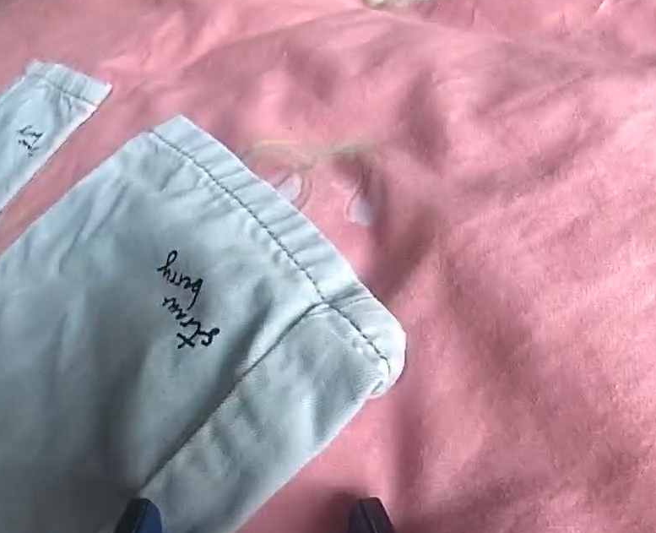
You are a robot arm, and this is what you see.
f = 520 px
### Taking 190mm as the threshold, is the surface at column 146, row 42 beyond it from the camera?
yes

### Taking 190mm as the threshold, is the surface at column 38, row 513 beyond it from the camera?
no

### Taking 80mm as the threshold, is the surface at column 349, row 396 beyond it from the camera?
yes

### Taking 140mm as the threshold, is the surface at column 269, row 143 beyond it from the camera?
yes

